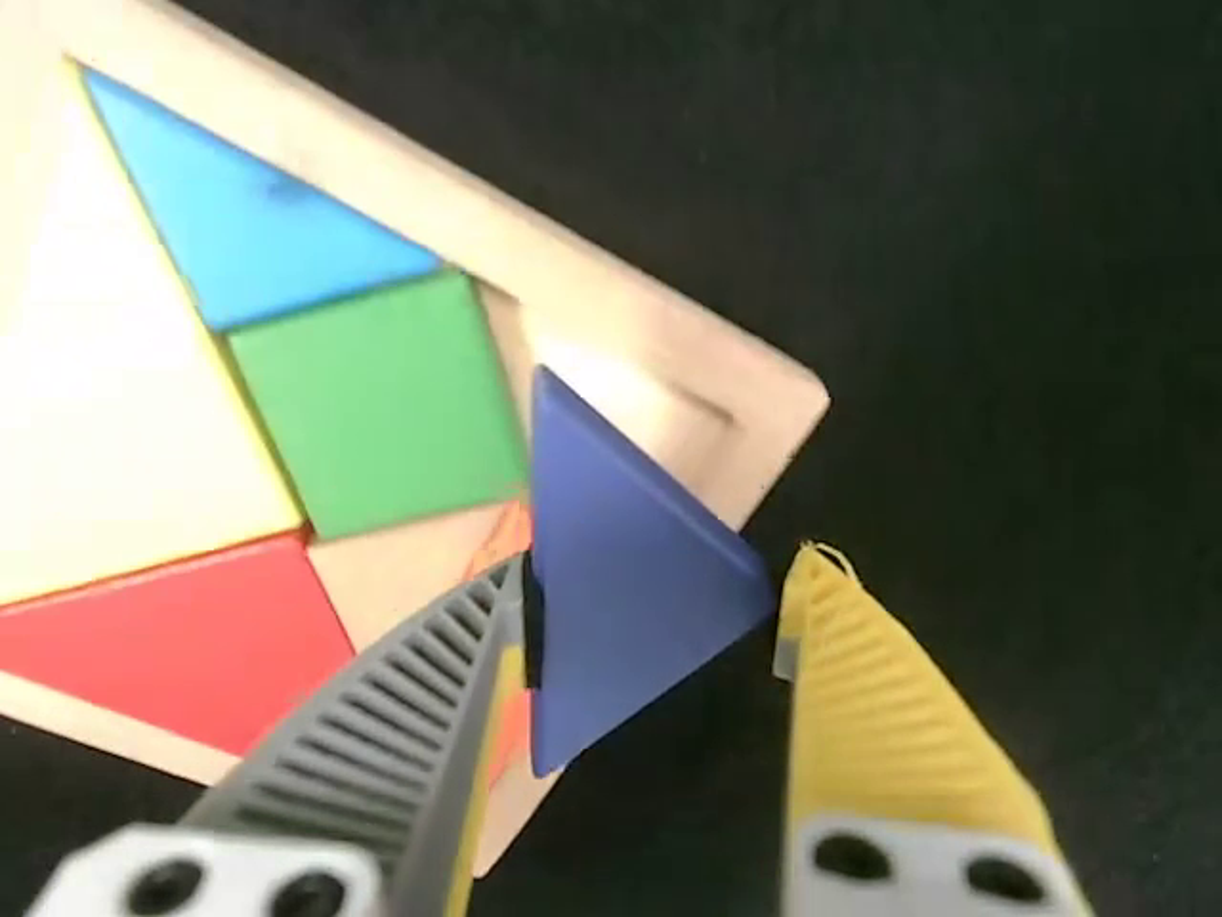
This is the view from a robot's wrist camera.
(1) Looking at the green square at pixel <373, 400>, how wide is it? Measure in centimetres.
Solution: 3.6 centimetres
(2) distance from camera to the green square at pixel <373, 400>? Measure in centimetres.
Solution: 12.8 centimetres
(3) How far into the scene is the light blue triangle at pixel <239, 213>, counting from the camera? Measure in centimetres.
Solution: 11.6 centimetres
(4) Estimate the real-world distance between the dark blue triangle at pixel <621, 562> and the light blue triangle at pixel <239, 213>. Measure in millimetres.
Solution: 71 millimetres
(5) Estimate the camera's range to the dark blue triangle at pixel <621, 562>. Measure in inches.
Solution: 5.0 inches
